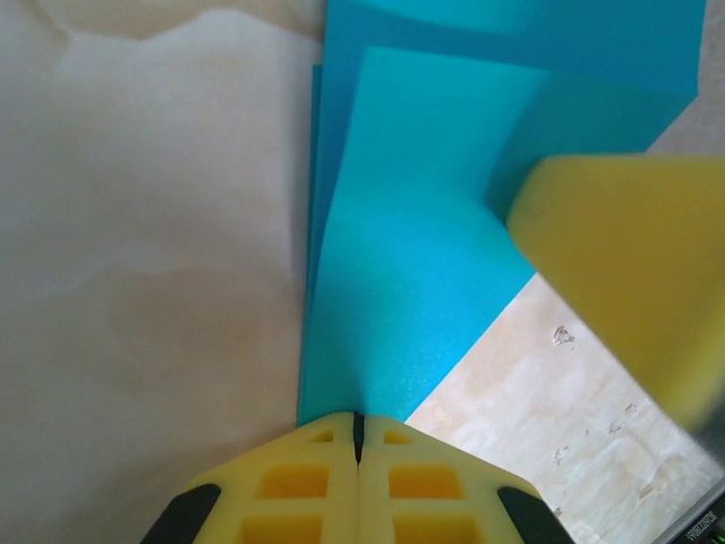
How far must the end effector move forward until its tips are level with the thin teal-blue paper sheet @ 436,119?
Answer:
0.2 in.
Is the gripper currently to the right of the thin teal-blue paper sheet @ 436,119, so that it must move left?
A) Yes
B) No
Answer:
B) No
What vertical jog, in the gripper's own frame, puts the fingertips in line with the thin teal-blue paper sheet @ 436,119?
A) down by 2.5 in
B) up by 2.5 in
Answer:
B) up by 2.5 in
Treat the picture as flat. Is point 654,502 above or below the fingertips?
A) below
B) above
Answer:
A) below
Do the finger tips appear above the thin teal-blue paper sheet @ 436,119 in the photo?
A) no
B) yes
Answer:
A) no
